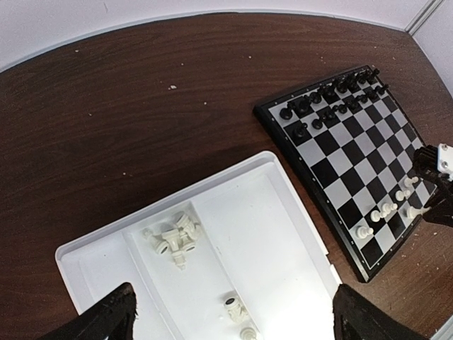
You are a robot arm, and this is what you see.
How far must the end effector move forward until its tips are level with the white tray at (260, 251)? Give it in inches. 5.7 in.
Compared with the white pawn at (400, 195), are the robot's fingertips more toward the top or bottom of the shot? Bottom.
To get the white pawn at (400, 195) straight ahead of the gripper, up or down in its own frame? Down.
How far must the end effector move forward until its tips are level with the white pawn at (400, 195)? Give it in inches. 7.8 in.
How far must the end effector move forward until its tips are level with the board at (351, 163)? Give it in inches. 8.9 in.
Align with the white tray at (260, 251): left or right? Right.
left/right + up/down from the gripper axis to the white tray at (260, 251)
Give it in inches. 1.1 in right and 4.0 in down.
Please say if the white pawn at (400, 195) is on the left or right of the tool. Right.
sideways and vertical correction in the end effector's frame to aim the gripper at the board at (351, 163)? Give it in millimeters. 162 mm right and 22 mm down.
